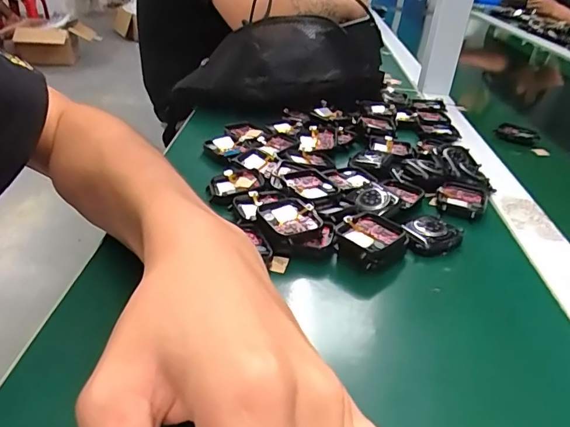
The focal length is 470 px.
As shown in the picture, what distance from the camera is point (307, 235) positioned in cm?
31.1

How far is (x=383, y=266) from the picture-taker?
301 mm

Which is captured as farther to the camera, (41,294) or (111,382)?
(41,294)

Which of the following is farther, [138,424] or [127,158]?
[127,158]

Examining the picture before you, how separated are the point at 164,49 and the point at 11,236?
0.92 metres

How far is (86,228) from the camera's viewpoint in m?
1.57

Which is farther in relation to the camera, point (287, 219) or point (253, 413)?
point (287, 219)

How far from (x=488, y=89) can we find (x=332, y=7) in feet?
4.76

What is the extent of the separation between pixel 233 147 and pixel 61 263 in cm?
124.7

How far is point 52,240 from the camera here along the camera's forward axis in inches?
61.93

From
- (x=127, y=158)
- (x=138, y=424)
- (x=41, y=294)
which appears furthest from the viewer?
(x=41, y=294)

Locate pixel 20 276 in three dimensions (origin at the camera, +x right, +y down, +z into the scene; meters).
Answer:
(-0.815, 0.193, 1.440)

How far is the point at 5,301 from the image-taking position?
134.0 cm

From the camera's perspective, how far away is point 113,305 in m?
0.26

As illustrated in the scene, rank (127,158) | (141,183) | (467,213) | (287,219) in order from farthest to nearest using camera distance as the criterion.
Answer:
(467,213) > (287,219) > (127,158) > (141,183)

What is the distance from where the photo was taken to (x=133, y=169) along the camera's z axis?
272mm

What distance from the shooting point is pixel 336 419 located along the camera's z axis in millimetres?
140

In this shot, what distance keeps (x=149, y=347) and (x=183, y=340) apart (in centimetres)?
1.4

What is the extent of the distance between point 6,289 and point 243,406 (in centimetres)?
151.5

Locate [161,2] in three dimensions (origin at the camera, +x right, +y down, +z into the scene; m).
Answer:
(-0.290, -0.497, 1.098)

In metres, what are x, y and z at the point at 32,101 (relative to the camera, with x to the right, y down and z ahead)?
(-0.176, -0.078, 0.327)

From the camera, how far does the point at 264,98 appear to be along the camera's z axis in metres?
0.53

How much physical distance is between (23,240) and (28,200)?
0.840 ft
